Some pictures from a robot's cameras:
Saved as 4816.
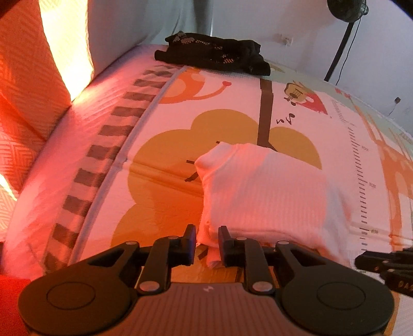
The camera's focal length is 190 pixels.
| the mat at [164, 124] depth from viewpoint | 13.0 in |
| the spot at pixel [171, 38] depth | 20.5 in |
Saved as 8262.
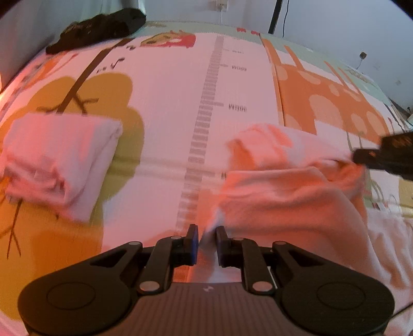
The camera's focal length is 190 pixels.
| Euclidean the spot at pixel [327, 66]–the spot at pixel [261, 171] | 21.5 in |
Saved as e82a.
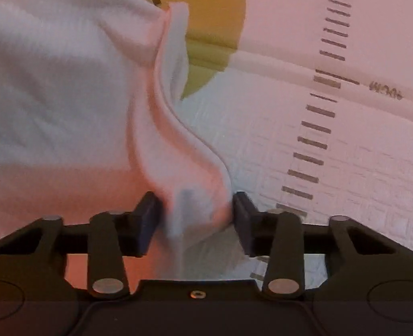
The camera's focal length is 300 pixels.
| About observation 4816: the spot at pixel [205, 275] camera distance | 9.0 in |
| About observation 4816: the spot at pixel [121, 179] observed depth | 10.9 in |
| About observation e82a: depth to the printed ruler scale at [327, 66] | 7.5 in |
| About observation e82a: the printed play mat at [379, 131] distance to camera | 6.8 in |
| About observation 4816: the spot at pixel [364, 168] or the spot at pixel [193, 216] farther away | the spot at pixel [364, 168] |
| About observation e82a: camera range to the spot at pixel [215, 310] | 2.1 in |
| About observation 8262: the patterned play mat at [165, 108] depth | 10.2 in |
